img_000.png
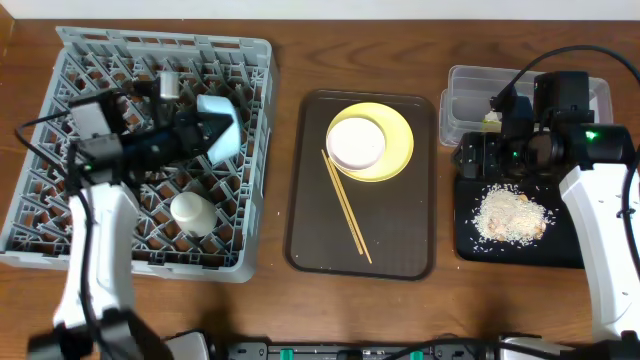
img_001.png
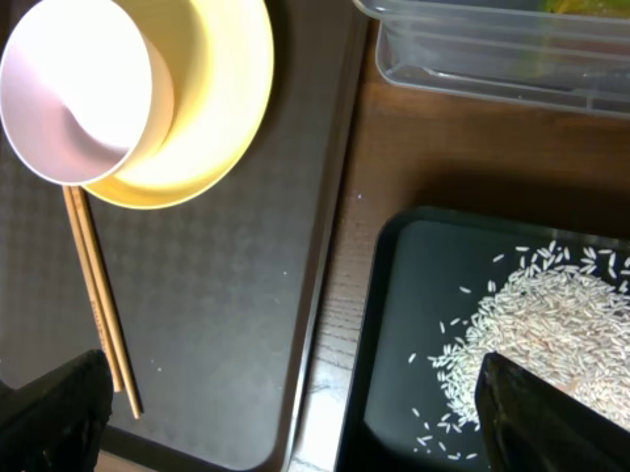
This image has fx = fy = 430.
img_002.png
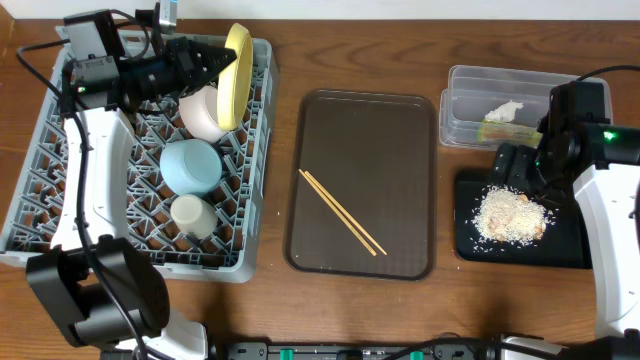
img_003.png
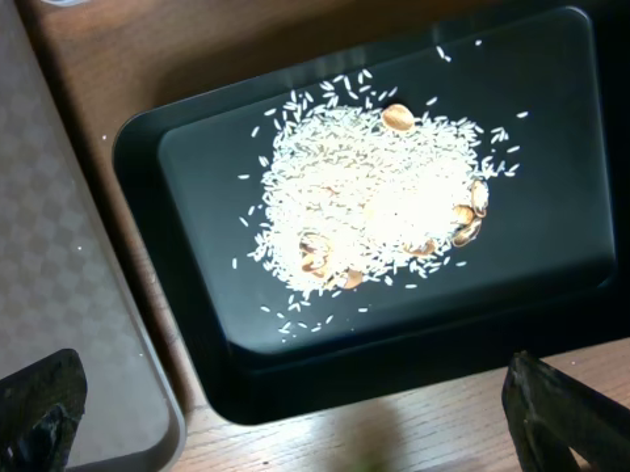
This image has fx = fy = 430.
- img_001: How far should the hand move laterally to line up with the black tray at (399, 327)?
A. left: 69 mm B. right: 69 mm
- B
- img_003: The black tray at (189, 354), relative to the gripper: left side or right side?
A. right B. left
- B
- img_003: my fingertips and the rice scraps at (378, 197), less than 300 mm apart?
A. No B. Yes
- B
